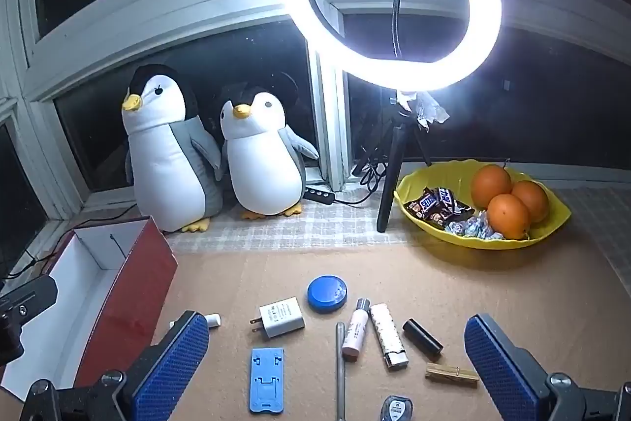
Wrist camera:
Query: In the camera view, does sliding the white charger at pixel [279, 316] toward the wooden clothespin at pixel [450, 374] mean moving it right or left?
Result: right
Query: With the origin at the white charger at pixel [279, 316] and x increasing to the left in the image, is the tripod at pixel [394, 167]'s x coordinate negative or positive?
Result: negative
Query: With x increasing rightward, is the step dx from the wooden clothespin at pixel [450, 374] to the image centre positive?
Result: no
